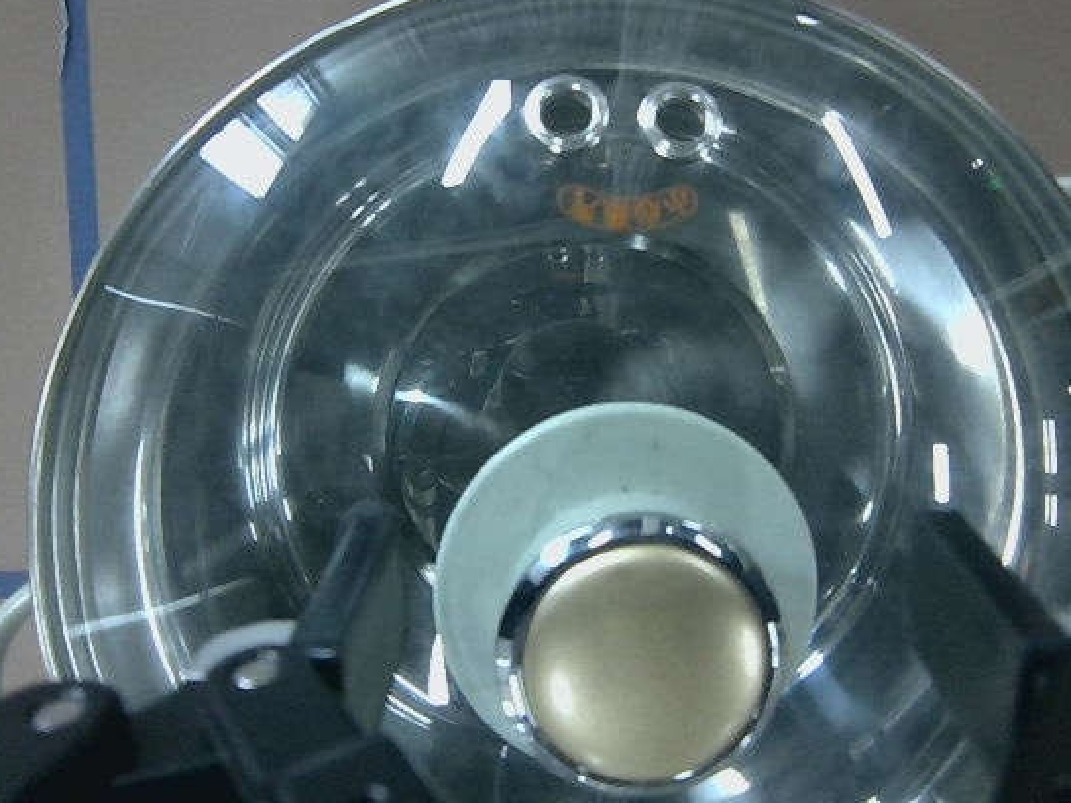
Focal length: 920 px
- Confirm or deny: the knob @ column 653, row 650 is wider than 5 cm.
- No
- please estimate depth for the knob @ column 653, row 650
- 13.6 cm
